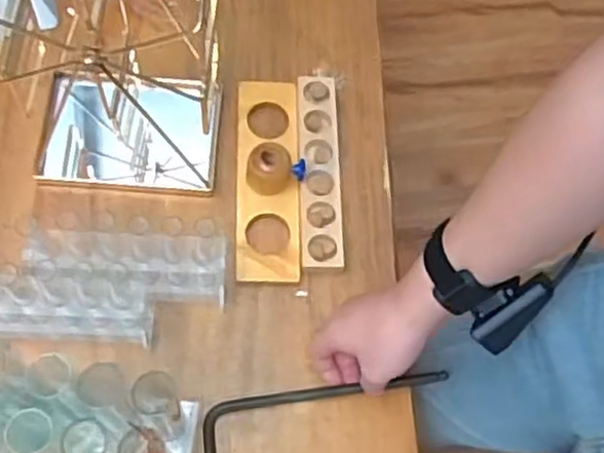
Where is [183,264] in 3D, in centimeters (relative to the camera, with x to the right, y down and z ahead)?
(-10.3, 3.3, 63.8)

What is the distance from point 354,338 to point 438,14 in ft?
4.706

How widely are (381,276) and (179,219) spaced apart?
220 mm

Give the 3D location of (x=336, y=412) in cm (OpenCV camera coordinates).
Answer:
(3.2, 17.5, 69.0)

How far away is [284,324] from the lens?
0.730 m

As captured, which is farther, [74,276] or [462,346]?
[462,346]

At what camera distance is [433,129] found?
1687mm

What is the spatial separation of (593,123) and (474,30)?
1.515m

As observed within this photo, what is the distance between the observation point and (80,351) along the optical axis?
693 millimetres

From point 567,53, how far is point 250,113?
1.310m

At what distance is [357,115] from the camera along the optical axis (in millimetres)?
828

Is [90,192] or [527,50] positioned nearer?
[90,192]

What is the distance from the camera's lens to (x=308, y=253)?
0.737m

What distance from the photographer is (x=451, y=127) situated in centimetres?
169.9

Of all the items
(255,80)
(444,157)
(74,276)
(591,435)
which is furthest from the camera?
(444,157)

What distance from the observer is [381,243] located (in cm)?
78.8

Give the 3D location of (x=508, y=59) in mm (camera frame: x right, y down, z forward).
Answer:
(515, -417, 1823)

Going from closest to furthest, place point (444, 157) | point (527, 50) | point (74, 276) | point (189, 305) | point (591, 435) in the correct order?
1. point (591, 435)
2. point (74, 276)
3. point (189, 305)
4. point (444, 157)
5. point (527, 50)

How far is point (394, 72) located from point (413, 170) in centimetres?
26.3

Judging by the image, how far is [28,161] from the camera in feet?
2.509

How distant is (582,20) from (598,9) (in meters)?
0.058

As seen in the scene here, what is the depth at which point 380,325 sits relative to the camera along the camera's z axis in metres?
0.577
